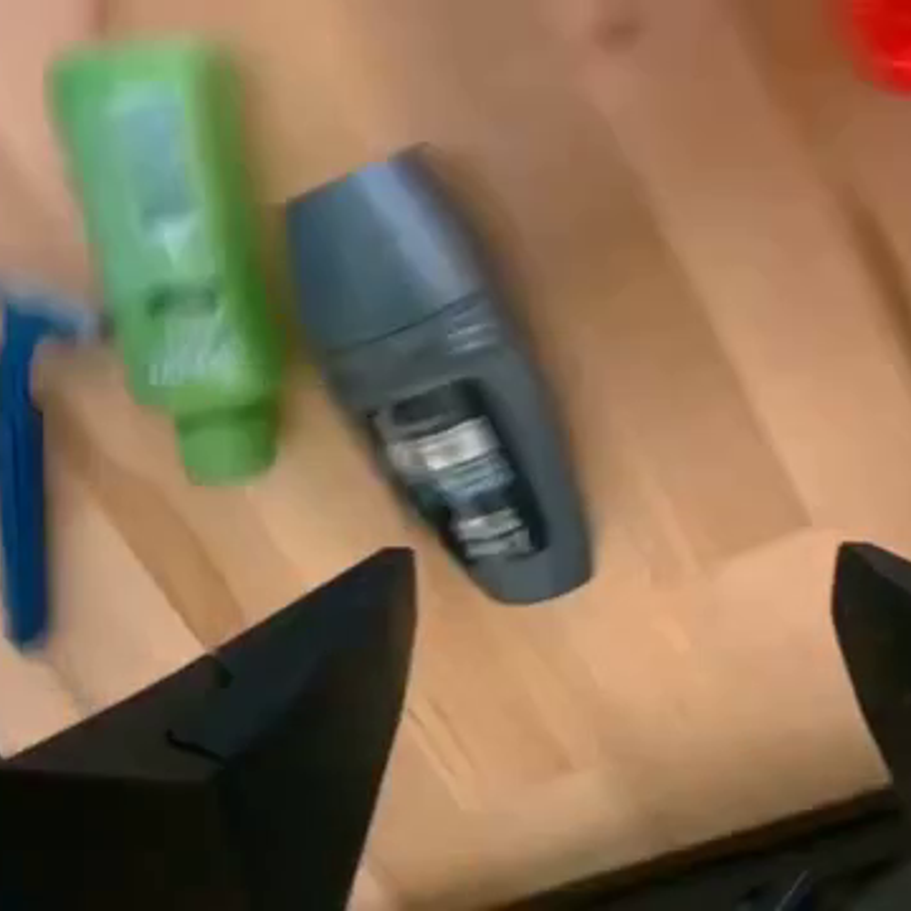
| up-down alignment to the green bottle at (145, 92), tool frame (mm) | 66 up |
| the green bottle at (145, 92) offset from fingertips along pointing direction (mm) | 88 |
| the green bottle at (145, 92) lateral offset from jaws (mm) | 97 left |
